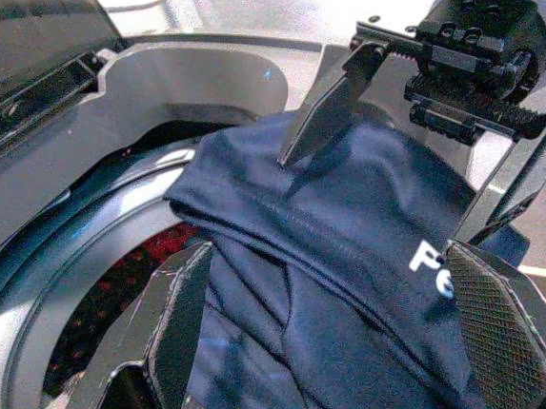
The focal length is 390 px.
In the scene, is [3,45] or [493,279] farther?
[3,45]

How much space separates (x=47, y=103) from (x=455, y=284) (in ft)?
1.40

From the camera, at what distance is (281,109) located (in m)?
0.33

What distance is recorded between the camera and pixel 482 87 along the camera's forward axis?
0.16 metres

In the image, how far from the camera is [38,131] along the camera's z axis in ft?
1.26

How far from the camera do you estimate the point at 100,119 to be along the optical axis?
42.5cm

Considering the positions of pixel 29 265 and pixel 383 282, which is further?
pixel 29 265

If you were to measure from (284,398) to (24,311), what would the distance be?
37.2 cm

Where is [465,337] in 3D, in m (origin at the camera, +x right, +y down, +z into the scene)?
(0.048, 0.034, 0.097)

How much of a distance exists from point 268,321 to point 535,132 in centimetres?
12.8

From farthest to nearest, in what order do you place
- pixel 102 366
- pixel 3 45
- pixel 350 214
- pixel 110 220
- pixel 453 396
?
1. pixel 110 220
2. pixel 3 45
3. pixel 350 214
4. pixel 453 396
5. pixel 102 366

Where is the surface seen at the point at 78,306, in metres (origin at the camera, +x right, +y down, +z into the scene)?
(-0.232, 0.123, 0.461)

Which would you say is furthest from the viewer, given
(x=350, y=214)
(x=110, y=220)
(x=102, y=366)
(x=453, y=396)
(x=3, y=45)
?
(x=110, y=220)

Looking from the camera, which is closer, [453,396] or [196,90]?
[453,396]

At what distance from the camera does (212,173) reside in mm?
211

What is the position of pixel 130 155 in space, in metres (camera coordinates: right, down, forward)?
(-0.179, -0.061, 0.484)

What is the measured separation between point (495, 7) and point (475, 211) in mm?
79

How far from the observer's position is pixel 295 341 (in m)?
0.15

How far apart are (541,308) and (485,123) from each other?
0.362ft

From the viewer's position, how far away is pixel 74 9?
0.41m

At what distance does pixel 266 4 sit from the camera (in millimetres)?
701

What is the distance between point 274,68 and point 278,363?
0.27 m

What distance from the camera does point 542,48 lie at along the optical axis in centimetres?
16.1
